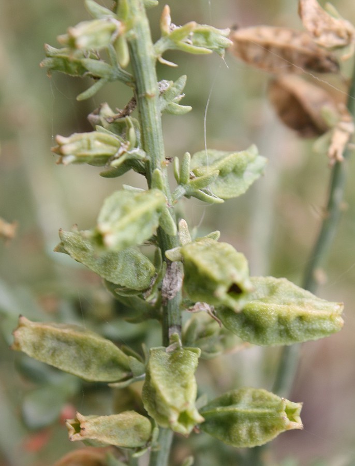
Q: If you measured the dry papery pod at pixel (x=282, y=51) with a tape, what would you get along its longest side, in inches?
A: 0.5 inches
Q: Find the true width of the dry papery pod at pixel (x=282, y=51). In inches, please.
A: 0.2 inches
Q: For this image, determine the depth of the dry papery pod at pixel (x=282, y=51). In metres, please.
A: 0.095 metres
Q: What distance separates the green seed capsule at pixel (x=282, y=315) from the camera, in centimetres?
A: 6.7 centimetres
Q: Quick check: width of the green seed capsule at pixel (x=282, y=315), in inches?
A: 0.2 inches
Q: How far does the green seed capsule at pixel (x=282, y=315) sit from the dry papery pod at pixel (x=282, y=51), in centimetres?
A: 4.0 centimetres
